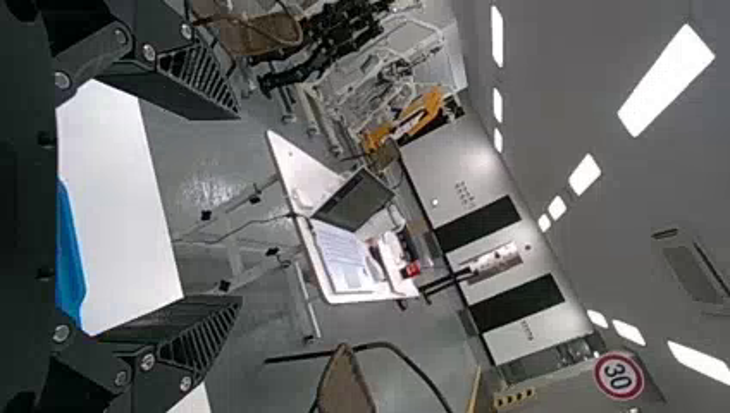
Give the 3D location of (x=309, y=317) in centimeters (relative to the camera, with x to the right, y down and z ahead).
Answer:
(-36.5, 66.6, 220.3)

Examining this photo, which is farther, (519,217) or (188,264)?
(519,217)

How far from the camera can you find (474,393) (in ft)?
20.00

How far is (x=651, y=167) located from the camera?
3285 millimetres

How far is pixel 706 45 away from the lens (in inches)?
79.84

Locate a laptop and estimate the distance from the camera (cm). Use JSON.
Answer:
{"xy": [355, 198], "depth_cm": 125.2}

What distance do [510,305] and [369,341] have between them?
675.9cm

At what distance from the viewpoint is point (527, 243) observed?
8567 millimetres

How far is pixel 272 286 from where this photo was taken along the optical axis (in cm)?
213.6

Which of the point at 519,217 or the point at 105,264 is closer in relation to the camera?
the point at 105,264

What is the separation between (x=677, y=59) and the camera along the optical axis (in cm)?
226.2

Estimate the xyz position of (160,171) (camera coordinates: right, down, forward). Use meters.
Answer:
(-1.018, -0.163, 1.803)

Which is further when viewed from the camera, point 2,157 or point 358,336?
point 358,336

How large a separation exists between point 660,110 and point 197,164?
10.261 feet

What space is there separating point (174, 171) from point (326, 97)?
3686mm

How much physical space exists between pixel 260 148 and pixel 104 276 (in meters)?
2.60

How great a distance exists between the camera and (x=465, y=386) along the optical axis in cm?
579.7

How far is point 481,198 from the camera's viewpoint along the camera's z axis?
843.0cm
